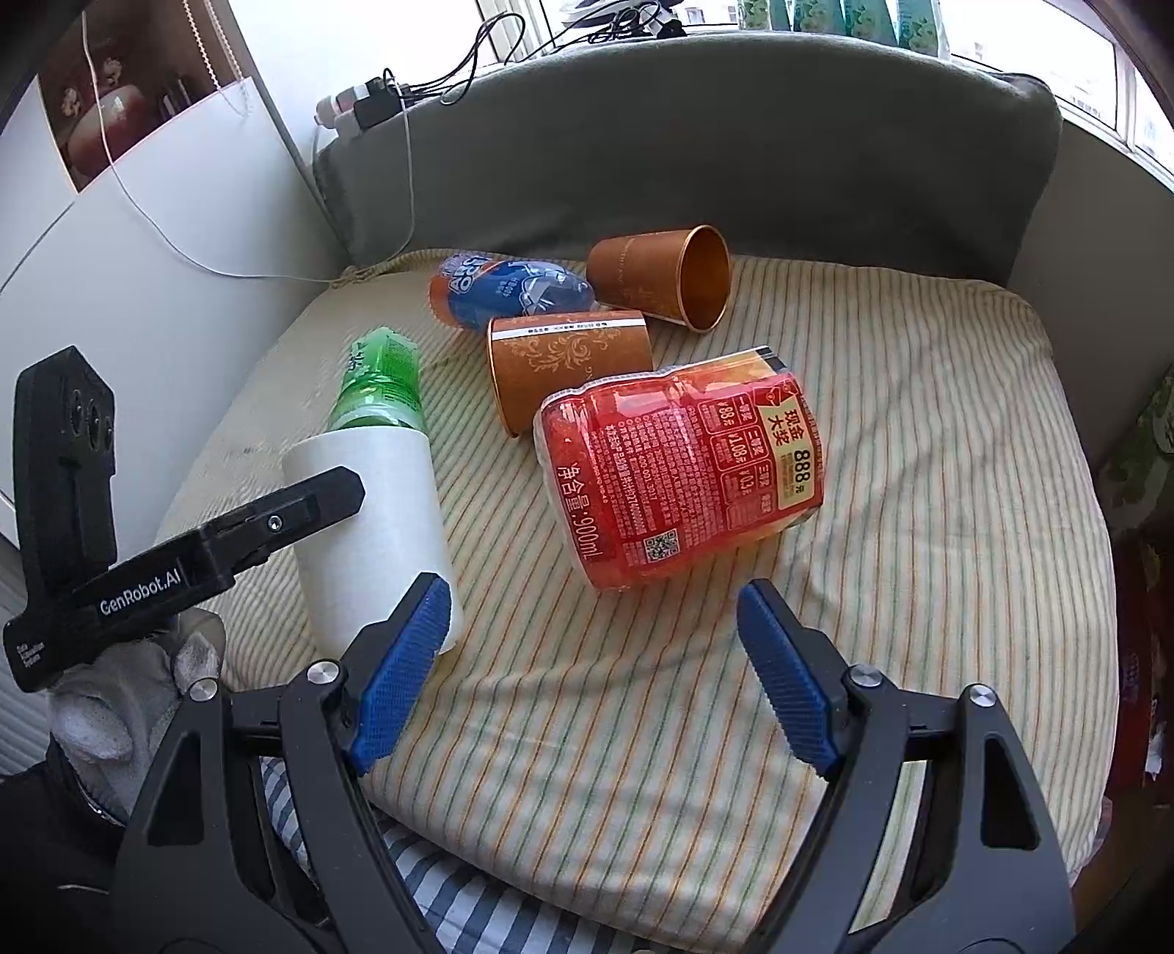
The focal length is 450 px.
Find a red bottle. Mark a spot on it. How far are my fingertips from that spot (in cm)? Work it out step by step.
Where the fingertips would meet: pixel (593, 589), depth ≈ 12.9 cm
Red bottle: pixel (682, 470), depth ≈ 14.4 cm
Forward = object depth − fingertip depth = 14.4 − 12.9 = 1.5 cm
Right of the fingertips ≈ 2.9 cm
Down from the fingertips ≈ -3.4 cm
Total distance = √(forward² + right² + down²) = √(1.5² + 2.9² + (-3.4)²) = 4.7 cm
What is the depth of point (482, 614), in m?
0.21
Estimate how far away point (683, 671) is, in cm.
16.8
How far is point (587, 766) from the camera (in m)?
0.15
